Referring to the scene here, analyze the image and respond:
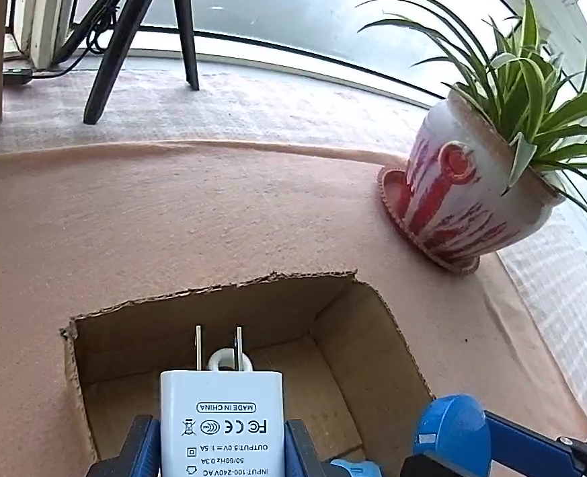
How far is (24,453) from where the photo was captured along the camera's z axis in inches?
5.77

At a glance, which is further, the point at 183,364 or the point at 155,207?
the point at 155,207

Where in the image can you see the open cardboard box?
[379,325]

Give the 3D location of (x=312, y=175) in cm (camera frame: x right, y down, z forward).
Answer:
(2.0, -6.2, 41.0)

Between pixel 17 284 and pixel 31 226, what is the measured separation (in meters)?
0.047

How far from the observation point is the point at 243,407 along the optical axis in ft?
0.329

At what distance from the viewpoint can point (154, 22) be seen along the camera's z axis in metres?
0.452

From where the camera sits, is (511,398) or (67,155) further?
(511,398)

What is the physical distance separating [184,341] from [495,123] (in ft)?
1.081

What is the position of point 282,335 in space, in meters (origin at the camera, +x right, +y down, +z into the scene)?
(-0.006, 0.060, 0.252)

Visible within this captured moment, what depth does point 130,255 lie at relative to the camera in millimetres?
251

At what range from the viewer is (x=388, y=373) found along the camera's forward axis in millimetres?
228

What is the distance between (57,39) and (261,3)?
27.5 cm

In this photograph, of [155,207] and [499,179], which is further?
[499,179]

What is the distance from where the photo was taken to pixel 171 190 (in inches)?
12.09

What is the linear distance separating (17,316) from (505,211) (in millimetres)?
388

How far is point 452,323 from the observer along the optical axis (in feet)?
1.218

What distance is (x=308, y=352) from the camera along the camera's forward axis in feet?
0.861
